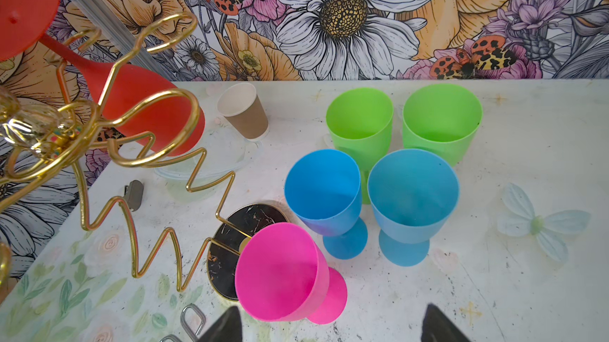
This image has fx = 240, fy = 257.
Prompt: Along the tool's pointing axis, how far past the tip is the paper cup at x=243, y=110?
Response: Approx. 41.0 cm

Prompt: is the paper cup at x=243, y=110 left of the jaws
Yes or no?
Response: Yes

